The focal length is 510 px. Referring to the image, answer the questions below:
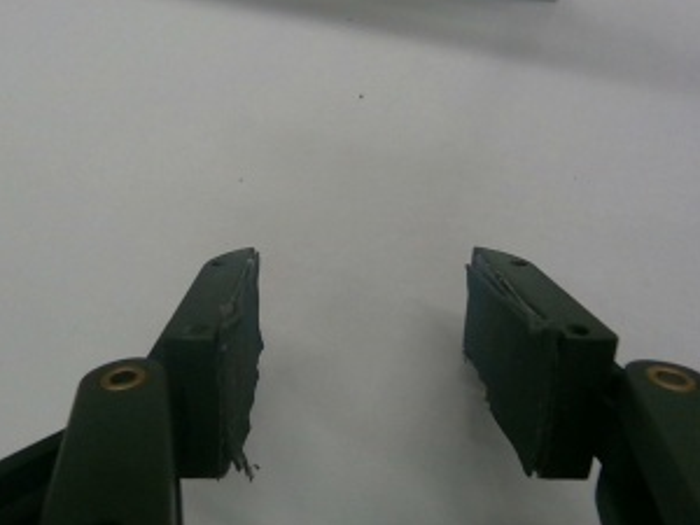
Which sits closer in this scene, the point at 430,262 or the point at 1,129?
the point at 430,262

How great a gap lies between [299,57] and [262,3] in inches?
1.46

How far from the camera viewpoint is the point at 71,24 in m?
0.19

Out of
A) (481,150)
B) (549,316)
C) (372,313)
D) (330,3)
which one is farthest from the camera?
(330,3)

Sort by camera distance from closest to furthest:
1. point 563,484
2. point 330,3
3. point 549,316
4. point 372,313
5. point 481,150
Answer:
point 549,316
point 563,484
point 372,313
point 481,150
point 330,3

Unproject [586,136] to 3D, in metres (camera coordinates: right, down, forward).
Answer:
(0.068, -0.036, 0.149)

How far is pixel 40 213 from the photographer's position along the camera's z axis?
144 millimetres

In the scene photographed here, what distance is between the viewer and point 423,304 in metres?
0.12

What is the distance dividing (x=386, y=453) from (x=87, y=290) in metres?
0.09

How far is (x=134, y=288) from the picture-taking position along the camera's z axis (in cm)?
13.0

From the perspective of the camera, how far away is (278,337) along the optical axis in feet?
0.40

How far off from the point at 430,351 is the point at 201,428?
0.06 m

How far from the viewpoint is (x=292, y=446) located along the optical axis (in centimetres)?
10.8

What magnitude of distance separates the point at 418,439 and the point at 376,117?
95 millimetres

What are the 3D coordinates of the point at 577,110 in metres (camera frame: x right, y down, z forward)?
(0.067, -0.045, 0.154)

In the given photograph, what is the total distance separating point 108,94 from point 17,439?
0.12 metres

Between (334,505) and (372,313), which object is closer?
(334,505)

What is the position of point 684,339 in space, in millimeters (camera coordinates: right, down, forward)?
(75, 17, 117)

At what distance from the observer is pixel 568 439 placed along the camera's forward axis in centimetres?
7.1

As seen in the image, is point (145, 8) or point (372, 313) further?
point (145, 8)

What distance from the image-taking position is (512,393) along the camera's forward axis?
0.08 m

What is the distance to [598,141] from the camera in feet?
0.48

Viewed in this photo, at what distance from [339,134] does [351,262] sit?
0.149ft
